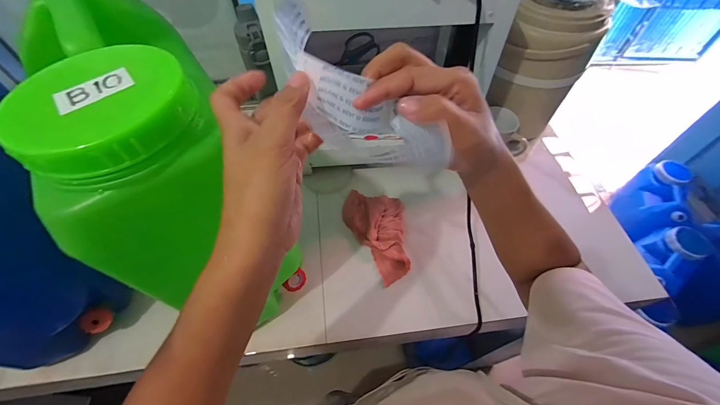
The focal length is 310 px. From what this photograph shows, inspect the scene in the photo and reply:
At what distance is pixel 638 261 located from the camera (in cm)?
59.5

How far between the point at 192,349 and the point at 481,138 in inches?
9.23

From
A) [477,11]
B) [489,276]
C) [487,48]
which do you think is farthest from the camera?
[489,276]

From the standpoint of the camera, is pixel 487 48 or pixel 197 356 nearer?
pixel 197 356

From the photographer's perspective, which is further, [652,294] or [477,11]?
[652,294]

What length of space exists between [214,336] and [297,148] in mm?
145

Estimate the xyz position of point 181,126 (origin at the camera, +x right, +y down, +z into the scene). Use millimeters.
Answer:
(-130, -55, 226)

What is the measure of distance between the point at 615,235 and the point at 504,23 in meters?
0.47

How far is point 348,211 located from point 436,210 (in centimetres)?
17.9

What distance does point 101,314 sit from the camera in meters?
0.47

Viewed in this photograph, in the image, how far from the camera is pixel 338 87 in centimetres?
20.6

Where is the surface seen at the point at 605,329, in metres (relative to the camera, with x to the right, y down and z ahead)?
(0.194, 0.101, 0.247)

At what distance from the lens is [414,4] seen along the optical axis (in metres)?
0.42

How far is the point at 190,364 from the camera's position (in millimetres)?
200

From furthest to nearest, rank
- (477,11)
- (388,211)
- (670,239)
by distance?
(670,239), (388,211), (477,11)

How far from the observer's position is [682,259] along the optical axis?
3.879 feet

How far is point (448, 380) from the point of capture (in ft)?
1.05

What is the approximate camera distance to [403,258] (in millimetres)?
577

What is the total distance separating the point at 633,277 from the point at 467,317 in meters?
0.35

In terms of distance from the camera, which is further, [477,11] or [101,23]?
[477,11]

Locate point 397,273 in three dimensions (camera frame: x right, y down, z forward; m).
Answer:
(0.068, 0.129, 0.568)

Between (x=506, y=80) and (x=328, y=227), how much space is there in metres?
0.47

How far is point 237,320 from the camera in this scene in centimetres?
20.2
